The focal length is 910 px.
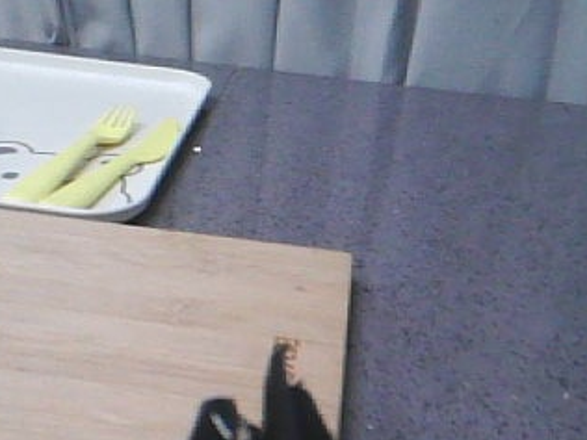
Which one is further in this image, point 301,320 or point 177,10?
point 177,10

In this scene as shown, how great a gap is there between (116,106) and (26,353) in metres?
0.299

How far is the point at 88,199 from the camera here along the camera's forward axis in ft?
1.613

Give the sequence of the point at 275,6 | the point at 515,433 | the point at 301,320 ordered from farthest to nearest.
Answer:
the point at 275,6, the point at 301,320, the point at 515,433

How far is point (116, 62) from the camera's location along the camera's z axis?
699 millimetres

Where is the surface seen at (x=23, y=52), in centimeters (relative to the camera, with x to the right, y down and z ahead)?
(-21.0, -13.0, 70.2)

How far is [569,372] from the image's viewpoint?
40.1 centimetres

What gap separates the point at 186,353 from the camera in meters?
0.355

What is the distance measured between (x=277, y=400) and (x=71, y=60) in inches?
24.71

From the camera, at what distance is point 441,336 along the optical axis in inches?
16.41

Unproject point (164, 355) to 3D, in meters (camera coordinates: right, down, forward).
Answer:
(-0.050, 0.053, 0.352)

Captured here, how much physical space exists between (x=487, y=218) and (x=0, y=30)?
0.474 meters

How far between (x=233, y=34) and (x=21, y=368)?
19.17 inches

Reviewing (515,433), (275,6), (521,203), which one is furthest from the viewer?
(275,6)

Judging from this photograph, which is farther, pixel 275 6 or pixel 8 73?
pixel 275 6

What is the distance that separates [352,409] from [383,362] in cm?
3.7

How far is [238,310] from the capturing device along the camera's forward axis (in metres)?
0.387

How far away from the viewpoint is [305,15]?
2.458ft

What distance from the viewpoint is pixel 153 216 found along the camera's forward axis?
503 mm

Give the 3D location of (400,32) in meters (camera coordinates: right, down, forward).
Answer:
(0.088, -0.155, 0.764)

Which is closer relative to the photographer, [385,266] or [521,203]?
[385,266]

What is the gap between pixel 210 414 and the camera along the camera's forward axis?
107 mm
